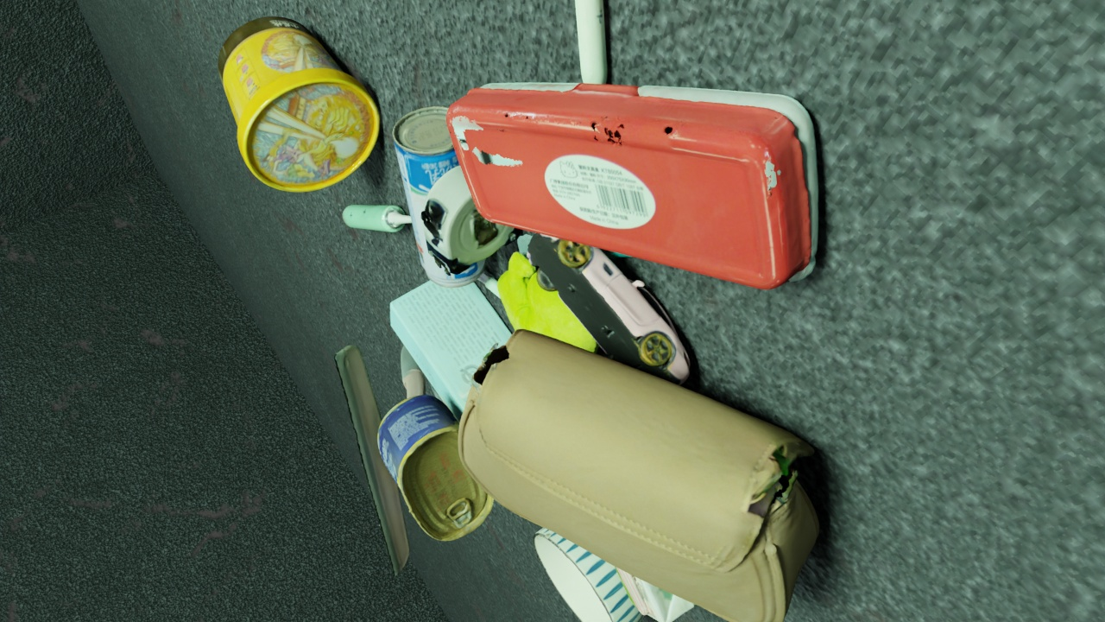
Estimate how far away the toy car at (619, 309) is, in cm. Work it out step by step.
Opposite edges: (544, 236), (680, 384)
True span across the view ≈ 11.7 cm
Apparent span = √((680 - 544)² + (384 - 236)²) = 201 px
Focal length ≈ 790 px
Distance from the camera = focal length · true span / apparent span = 790 · 11.7 / 201 = 46.0 cm
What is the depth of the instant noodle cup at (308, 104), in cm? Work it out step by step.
Opposite edges: (291, 19), (291, 191)
True span across the view ≈ 15.0 cm
Apparent span = 191 - 19 = 172 px
Distance from the camera = focal length · true span / apparent span = 790 · 15.0 / 172 = 68.9 cm
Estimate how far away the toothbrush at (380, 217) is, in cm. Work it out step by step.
Opposite edges: (342, 218), (411, 219)
True span across the view ≈ 6.9 cm
Apparent span = √((411 - 342)² + (219 - 218)²) = 69 px
Distance from the camera = focal length · true span / apparent span = 790 · 6.9 / 69 = 79.0 cm
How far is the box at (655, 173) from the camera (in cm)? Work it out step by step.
Opposite edges: (456, 154), (817, 187)
True span across the view ≈ 17.1 cm
Apparent span = √((817 - 456)² + (187 - 154)²) = 363 px
Distance from the camera = focal length · true span / apparent span = 790 · 17.1 / 363 = 37.2 cm
